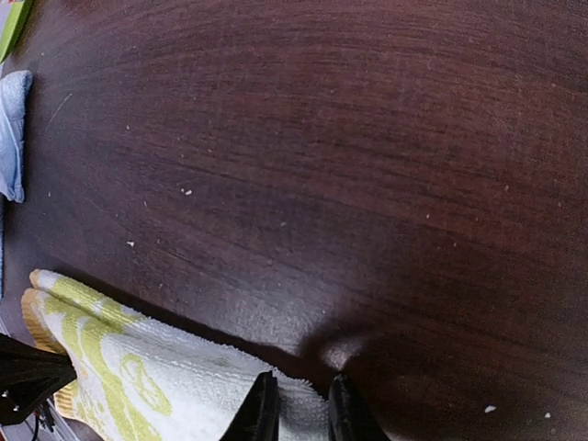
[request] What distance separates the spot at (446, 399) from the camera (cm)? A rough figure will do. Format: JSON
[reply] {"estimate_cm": 8}
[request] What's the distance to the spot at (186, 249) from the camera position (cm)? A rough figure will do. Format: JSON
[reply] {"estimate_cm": 12}
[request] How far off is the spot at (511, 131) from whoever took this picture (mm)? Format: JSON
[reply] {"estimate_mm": 67}
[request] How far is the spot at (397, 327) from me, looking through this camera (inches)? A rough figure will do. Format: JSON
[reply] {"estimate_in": 3}
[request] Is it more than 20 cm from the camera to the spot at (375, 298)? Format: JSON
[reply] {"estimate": false}
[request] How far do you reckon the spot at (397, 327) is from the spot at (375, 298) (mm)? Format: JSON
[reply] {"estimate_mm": 11}
